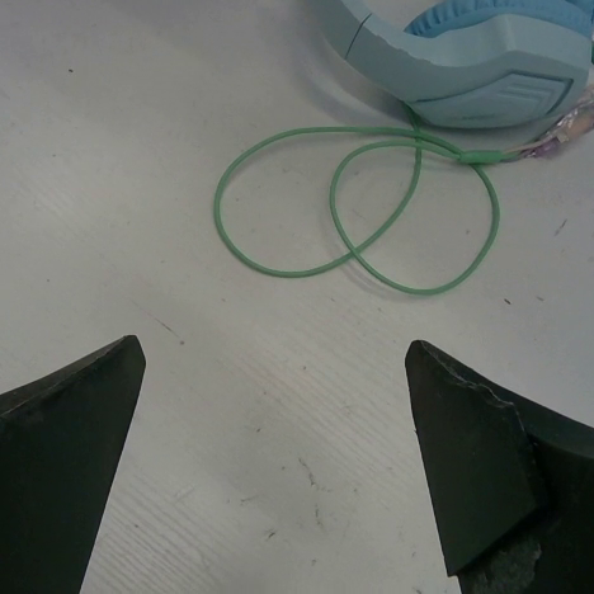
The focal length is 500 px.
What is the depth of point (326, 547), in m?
0.26
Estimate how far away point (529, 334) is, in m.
0.30
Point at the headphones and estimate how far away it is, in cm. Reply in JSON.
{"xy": [495, 57], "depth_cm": 27.1}
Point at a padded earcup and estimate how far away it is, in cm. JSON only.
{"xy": [474, 6], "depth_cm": 27.1}
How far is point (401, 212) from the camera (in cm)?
32.4
